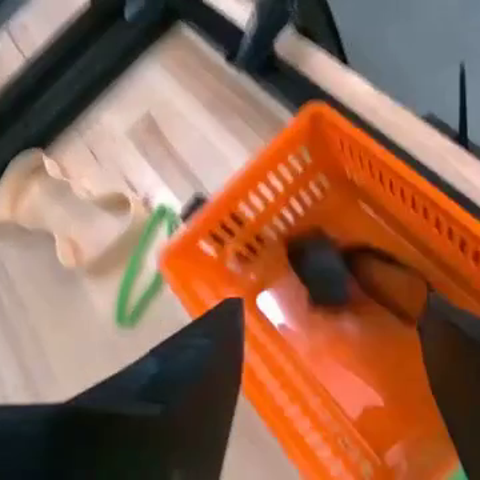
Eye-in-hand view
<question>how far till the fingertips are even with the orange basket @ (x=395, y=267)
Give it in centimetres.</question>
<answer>11</answer>
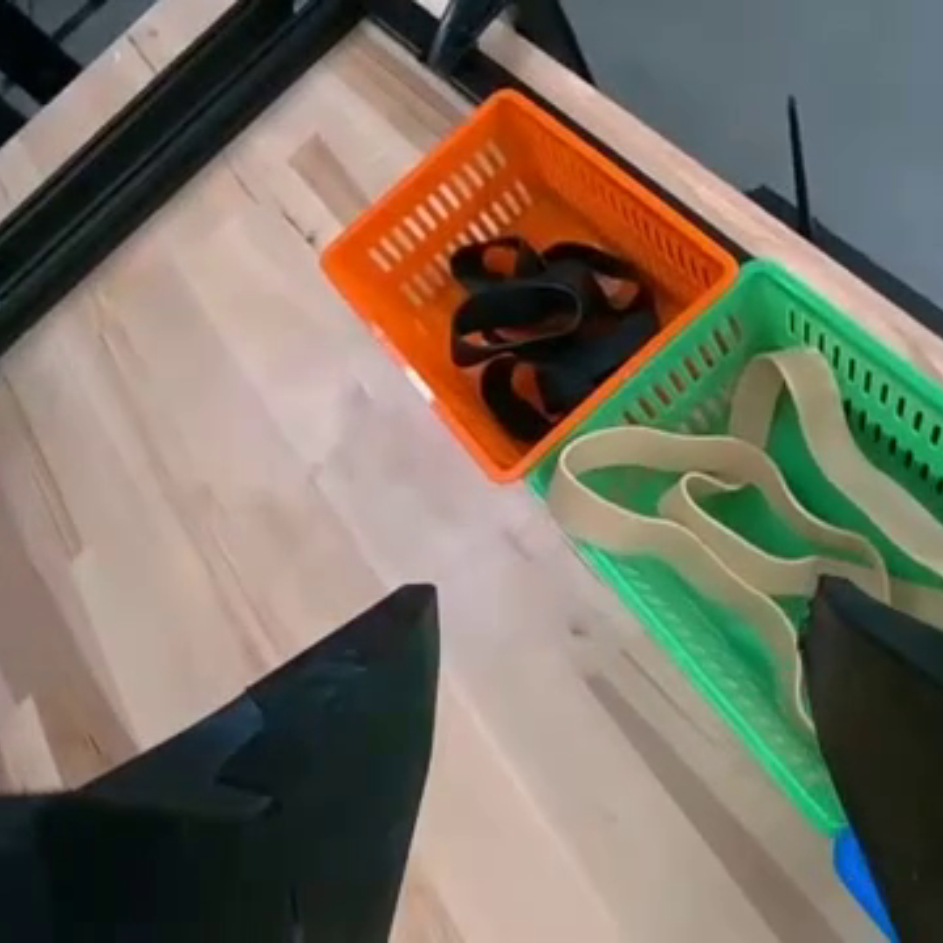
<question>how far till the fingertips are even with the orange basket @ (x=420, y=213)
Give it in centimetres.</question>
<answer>30</answer>
